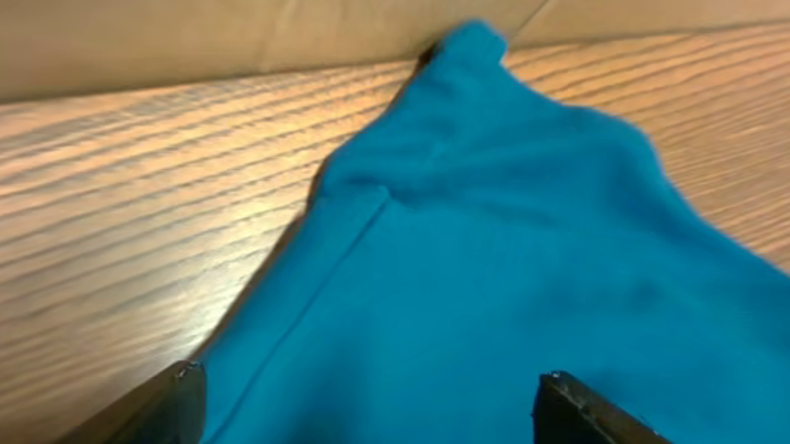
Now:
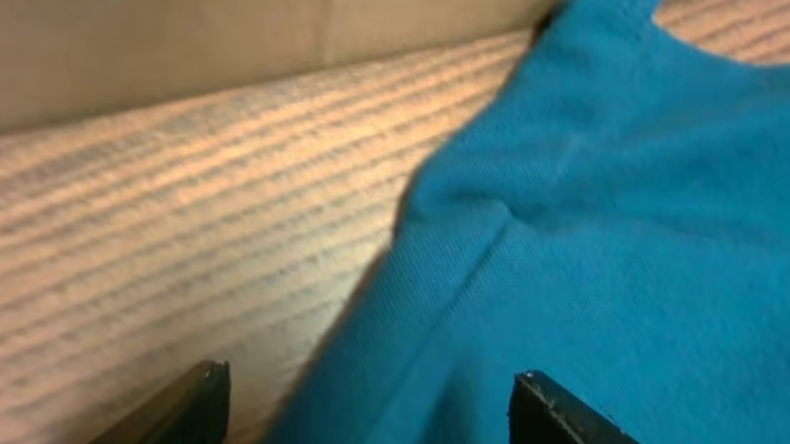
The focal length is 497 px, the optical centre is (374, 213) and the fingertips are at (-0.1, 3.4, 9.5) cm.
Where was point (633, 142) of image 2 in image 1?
[477, 151]
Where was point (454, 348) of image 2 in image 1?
[346, 286]
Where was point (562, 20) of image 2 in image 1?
[437, 60]
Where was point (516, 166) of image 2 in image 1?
[396, 162]
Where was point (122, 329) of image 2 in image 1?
[100, 263]
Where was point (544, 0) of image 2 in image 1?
[427, 40]
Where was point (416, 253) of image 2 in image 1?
[323, 218]
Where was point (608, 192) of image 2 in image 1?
[456, 184]
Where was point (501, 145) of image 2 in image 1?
[386, 147]
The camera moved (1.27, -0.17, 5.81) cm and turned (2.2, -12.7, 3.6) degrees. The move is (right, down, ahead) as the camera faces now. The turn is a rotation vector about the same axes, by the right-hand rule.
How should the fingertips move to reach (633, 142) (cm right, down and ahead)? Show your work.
In image 1: (477, 151)
Lens distortion: small, but the shift is too small to rely on once the turn is undone
Depth by eye ≈ 15.2 cm
Right of the camera = (x − centre x) × depth / focal length = (633 − 374) × 15.2 / 497 = 7.9 cm
Down from the camera = (y − centre y) × depth / focal length = (142 − 213) × 15.2 / 497 = -2.2 cm
From the fingertips = (right, down, depth) − fingertips = (7.9, -2.2, 15.2) − (-0.1, 3.4, 9.5) = (8.0, -5.6, 5.7) cm
Between the fingers? no
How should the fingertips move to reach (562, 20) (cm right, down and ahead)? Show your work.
In image 1: (437, 60)
Lens distortion: small
Without the rotation = (437, 60) rotated by (-2.2, 12.7, -3.6) degrees = (543, 66)
Disparity in y = 66 − 20 = 46 px
Pixels from centre = 66 − 213 = -147 px
Depth = (focal length × move down − pixels from centre × move ahead) / disparity = (497 × (-0.17) − (-147) × 5.81) / 46 = (-84.49 − (-854.07)) / 46 = 769.58 / 46 = 16.7 cm
Right of the camera = (x − centre x) × depth / focal length = (562 − 374) × 16.7 / 497 = 6.3 cm
Down from the camera = (y − centre y) × depth / focal length = (20 − 213) × 16.7 / 497 = -6.5 cm
From the fingertips = (right, down, depth) − fingertips = (6.3, -6.5, 16.7) − (-0.1, 3.4, 9.5) = (6.4, -9.9, 7.2) cm
Between the fingers? no
